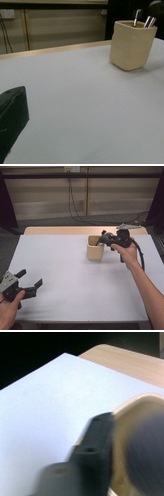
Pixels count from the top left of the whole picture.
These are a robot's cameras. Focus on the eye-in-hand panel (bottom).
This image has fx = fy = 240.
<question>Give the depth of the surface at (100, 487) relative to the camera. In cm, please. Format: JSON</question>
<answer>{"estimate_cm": 7.8}</answer>
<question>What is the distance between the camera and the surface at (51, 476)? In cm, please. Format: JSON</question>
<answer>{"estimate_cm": 7.1}</answer>
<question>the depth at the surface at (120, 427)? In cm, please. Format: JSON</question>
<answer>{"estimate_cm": 17.7}</answer>
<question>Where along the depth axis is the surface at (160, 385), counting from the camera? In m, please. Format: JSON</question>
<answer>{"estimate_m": 0.392}</answer>
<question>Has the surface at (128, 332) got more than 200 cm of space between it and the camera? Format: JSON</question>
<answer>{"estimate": false}</answer>
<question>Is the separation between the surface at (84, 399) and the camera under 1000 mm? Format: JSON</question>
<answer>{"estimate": true}</answer>
